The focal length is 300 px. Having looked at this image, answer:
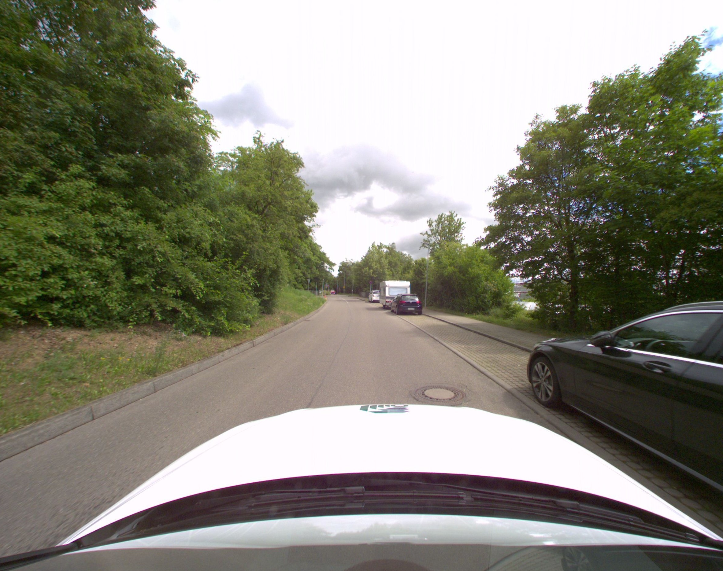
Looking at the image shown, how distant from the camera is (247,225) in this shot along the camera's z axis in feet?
31.1

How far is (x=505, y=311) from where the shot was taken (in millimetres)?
15699

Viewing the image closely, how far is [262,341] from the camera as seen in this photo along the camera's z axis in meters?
9.62

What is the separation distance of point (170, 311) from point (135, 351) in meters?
2.58

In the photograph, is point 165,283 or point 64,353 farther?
point 165,283

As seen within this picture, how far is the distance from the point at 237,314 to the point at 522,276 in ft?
36.2

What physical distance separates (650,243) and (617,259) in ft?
3.08

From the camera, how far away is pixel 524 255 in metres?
10.1

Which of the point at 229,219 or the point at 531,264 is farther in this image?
the point at 531,264

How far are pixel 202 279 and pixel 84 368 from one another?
3602mm

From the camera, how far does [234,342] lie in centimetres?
825

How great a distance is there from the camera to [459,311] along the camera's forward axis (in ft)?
69.1

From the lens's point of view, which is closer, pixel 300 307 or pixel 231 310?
pixel 231 310

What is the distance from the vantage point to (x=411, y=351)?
7.76 m

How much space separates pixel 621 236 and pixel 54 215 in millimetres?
12244

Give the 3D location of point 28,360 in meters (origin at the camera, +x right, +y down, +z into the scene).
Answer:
(-4.80, 1.09, 4.61)

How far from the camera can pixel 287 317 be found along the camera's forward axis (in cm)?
1536

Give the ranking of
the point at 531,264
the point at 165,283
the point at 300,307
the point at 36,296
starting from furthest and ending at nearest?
the point at 300,307 > the point at 531,264 > the point at 165,283 > the point at 36,296

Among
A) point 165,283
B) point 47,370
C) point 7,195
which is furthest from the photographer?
point 165,283

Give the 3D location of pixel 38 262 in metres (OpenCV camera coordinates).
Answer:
(-4.95, -0.34, 4.93)

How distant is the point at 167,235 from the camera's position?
6.64m

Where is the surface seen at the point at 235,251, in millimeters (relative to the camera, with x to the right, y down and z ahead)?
(-3914, -1049, 9680)

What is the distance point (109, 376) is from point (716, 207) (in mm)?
11420
